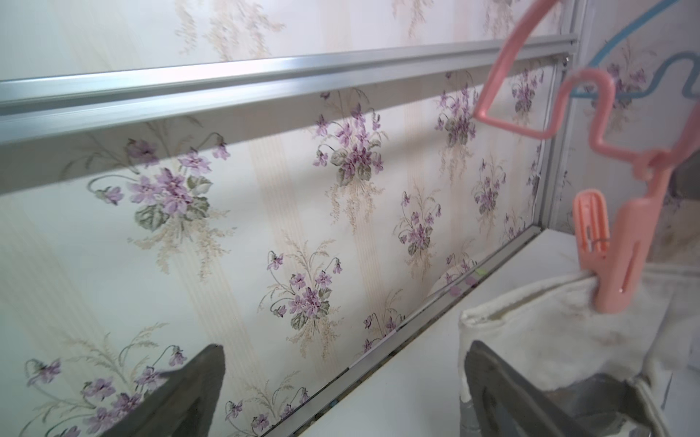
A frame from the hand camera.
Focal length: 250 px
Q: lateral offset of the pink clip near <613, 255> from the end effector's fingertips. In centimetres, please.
12.8 centimetres to the right
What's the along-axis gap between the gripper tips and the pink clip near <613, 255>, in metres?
about 0.034 metres
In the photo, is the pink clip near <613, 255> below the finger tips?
no
